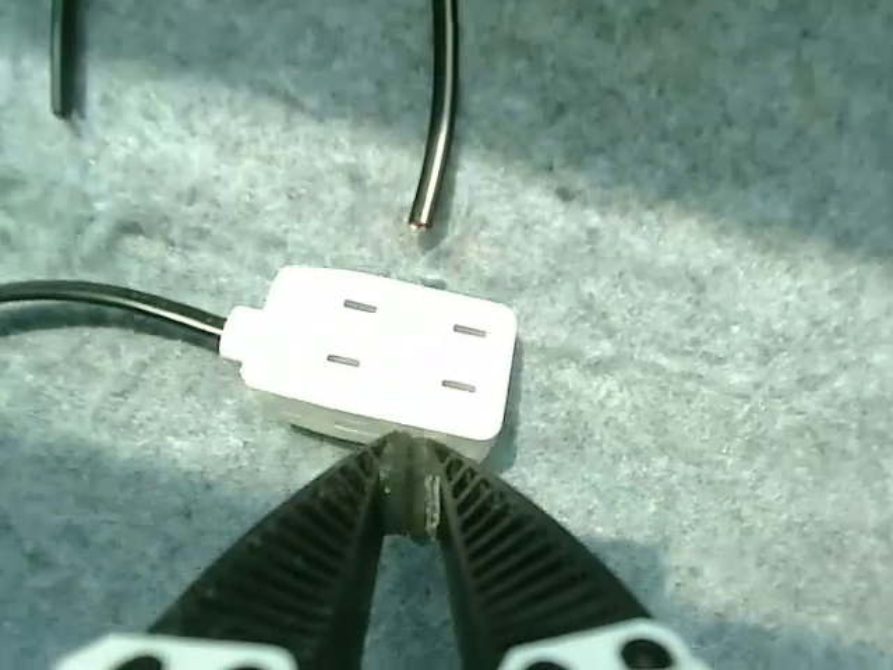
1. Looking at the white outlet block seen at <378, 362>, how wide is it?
4 cm
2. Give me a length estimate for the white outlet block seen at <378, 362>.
6 cm
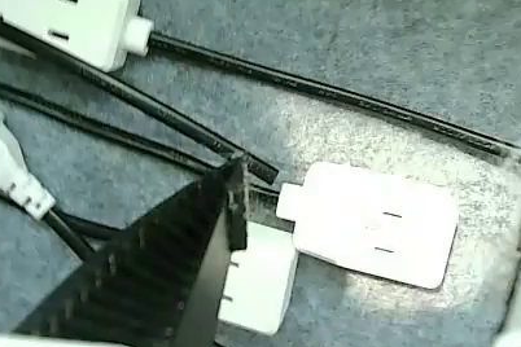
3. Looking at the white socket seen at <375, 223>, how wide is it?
4 cm
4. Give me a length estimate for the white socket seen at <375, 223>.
6 cm
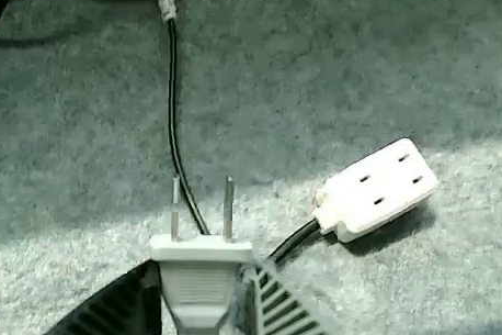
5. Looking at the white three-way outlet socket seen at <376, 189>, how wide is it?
3 cm
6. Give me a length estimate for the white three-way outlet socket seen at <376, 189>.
6 cm
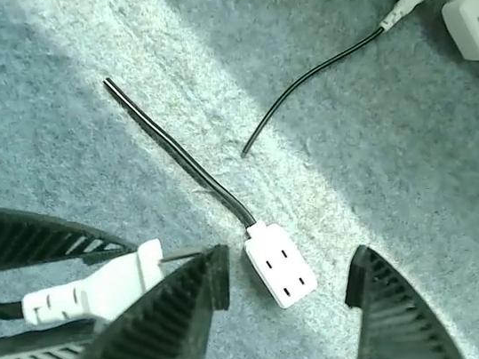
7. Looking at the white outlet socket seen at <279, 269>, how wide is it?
3 cm
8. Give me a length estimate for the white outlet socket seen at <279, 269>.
6 cm
